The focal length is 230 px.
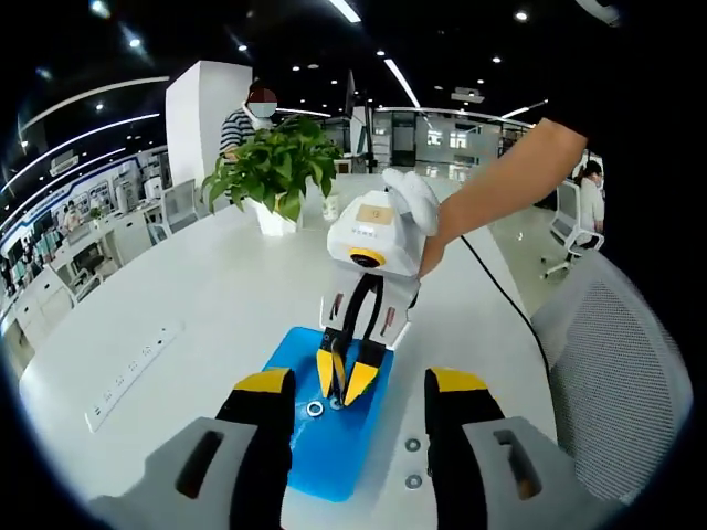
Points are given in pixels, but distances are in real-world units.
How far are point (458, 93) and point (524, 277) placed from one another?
4.74 m

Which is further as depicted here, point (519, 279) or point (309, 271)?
point (519, 279)

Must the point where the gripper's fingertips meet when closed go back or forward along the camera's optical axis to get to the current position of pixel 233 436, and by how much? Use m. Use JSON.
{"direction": "back", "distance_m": 0.071}

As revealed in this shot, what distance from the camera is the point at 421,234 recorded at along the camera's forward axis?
7.02 inches

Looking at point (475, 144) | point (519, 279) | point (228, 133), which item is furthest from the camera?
point (475, 144)

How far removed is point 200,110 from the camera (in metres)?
1.96

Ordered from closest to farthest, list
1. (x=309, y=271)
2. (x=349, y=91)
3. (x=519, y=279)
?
(x=309, y=271) → (x=349, y=91) → (x=519, y=279)

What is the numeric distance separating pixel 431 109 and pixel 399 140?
123.9cm

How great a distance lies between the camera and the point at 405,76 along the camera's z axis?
3.58 metres

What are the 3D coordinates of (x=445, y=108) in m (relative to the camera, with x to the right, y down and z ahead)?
(2.205, -3.949, 4.588)

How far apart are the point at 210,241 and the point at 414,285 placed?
0.71 metres

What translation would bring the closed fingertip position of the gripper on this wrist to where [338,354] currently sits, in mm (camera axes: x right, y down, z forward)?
(-21, 22, 85)

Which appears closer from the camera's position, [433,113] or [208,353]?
[208,353]

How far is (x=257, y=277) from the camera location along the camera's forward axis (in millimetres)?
457

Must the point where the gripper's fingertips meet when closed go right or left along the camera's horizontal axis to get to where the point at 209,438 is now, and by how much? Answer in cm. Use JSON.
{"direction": "left", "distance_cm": 4.5}

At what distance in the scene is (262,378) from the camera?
0.281ft

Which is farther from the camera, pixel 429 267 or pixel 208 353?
pixel 208 353

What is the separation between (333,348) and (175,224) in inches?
96.55

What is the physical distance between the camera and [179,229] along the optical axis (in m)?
1.84

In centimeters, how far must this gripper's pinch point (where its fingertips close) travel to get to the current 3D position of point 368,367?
7.7

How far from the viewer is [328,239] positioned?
0.17m

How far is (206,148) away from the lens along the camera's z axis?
2.26 meters

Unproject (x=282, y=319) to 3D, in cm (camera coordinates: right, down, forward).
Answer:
(-11.9, 8.5, 34.7)

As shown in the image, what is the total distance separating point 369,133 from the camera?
165.5cm

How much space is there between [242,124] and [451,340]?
148.4 centimetres

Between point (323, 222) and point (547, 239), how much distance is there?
318.3cm

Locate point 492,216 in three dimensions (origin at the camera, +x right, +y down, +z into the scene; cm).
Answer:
(15.7, -5.7, 23.7)
